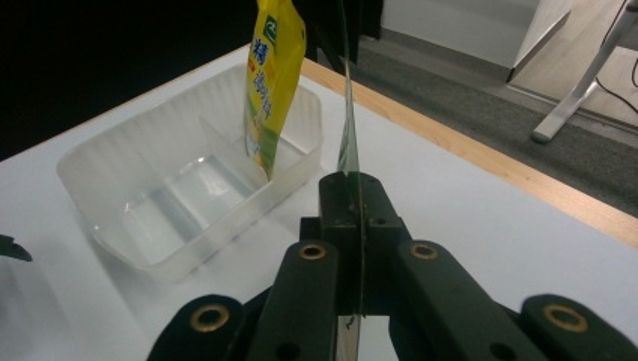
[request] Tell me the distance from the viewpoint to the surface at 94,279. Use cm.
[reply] 32.0
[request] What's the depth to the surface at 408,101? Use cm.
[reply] 152.8
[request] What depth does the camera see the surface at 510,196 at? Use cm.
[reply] 35.4
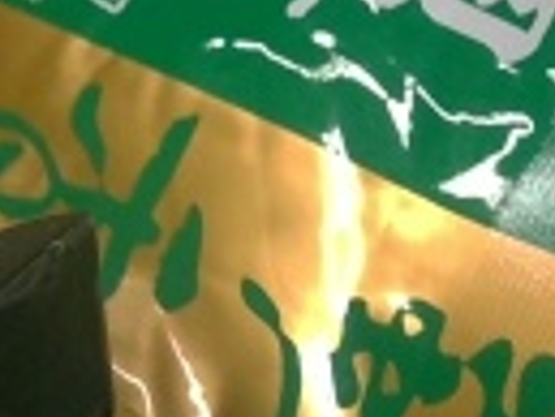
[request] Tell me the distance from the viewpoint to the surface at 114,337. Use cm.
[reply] 11.7
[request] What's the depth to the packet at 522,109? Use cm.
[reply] 10.9
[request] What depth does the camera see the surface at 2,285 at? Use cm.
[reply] 8.1
